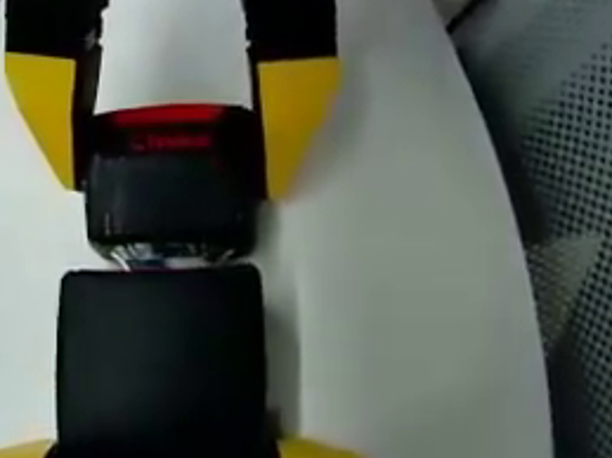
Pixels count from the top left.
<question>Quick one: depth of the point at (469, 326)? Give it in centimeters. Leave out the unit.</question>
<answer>14.9</answer>
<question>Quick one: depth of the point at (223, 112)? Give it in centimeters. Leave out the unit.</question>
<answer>14.1</answer>
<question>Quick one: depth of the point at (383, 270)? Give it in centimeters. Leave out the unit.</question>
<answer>15.3</answer>
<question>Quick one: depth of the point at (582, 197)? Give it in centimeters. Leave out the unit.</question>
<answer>16.7</answer>
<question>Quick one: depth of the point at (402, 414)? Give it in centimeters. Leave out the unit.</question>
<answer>13.6</answer>
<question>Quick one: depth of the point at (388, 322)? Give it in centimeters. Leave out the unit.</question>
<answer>14.6</answer>
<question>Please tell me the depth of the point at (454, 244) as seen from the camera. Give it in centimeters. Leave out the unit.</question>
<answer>16.0</answer>
